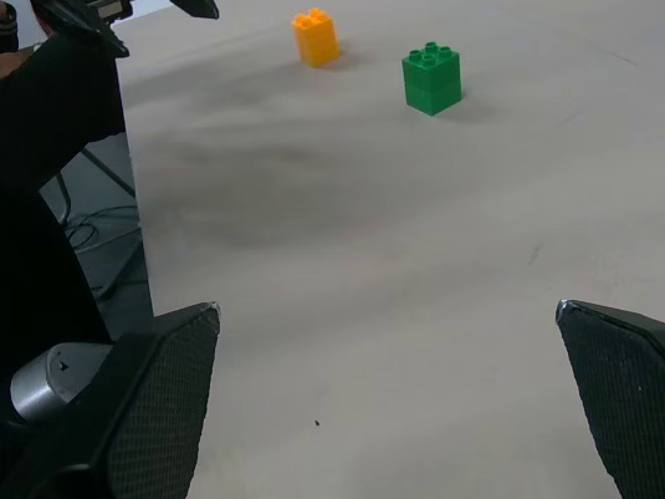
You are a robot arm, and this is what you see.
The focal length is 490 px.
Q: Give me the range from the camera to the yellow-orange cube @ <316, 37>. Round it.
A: Estimated at 18 inches.
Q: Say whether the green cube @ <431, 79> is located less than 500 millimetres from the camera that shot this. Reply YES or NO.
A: YES
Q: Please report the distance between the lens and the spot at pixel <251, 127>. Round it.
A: That's 16 inches.
